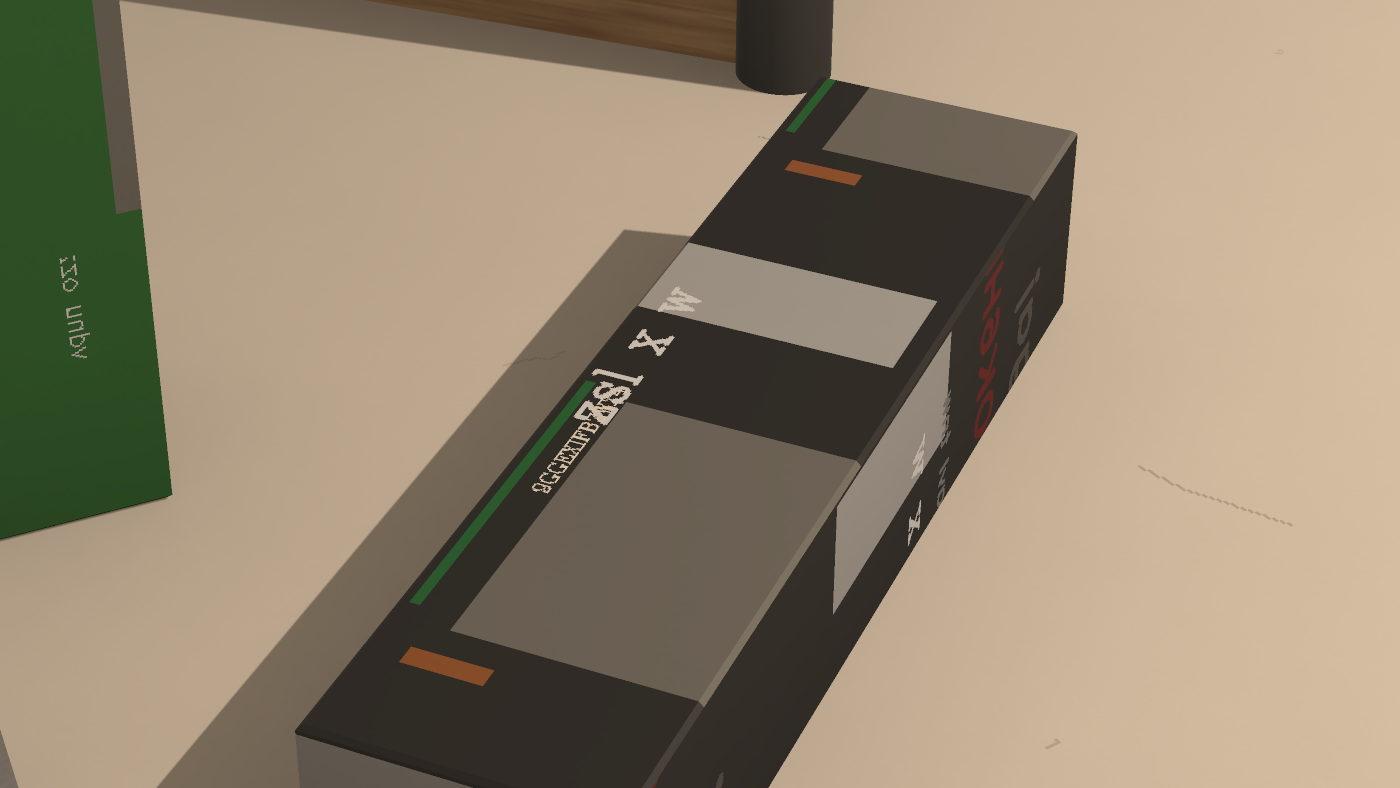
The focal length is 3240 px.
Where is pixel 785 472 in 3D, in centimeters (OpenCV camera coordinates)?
(1.3, 1.2, 47.7)

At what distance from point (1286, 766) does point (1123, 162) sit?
17.3 centimetres

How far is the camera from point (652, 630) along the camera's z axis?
1.466 feet

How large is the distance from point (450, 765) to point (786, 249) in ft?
0.441

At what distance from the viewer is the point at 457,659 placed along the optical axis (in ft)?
1.448

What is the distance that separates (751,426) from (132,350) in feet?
0.334

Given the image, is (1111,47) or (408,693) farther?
(1111,47)

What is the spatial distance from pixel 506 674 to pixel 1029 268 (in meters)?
0.150

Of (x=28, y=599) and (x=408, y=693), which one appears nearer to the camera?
(x=408, y=693)

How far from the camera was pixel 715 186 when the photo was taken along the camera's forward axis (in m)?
0.613

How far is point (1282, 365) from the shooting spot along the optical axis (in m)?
0.566

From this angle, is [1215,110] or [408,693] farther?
[1215,110]

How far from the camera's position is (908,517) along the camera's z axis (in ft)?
1.683

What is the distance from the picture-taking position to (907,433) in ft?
1.641

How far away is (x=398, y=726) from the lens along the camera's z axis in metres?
0.430

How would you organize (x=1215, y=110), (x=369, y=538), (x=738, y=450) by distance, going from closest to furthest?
(x=738, y=450) → (x=369, y=538) → (x=1215, y=110)

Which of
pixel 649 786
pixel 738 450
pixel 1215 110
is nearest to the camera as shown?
pixel 649 786

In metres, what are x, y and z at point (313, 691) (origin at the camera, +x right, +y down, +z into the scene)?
(-0.059, 0.045, 0.492)

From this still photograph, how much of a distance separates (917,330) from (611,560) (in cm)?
7.5

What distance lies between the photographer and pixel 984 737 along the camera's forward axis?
0.485 metres

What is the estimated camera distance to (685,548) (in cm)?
46.2

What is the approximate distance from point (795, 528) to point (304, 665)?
84 mm

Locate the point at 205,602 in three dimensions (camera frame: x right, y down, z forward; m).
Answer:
(-0.078, 0.033, 0.509)
